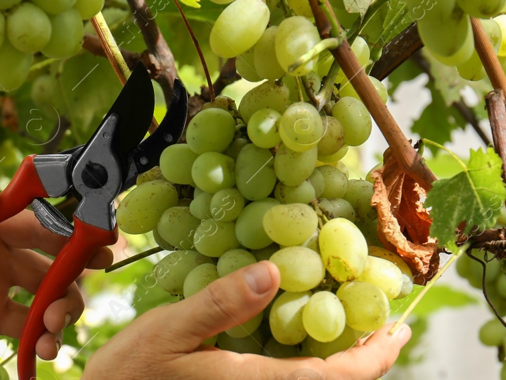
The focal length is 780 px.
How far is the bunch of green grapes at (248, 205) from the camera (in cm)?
44.6
